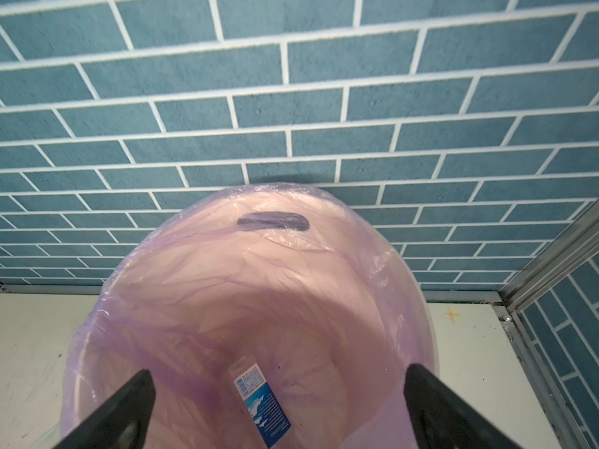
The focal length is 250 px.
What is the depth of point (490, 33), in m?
0.229
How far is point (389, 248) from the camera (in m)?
0.219
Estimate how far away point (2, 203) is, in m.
0.433
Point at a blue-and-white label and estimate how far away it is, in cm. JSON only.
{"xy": [261, 404], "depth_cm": 35.5}
